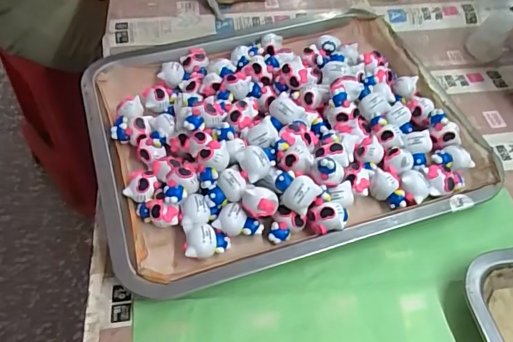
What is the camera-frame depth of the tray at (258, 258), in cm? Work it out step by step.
Edges: (99, 232), (467, 118)
Real span across the view ≈ 33.2 cm
Span in the image = √((467 - 99)² + (232 - 118)²) = 385 px
Focal length ≈ 440 px
Depth = focal length × real span / span in the image = 440 × 33.2 / 385 = 37.9 cm
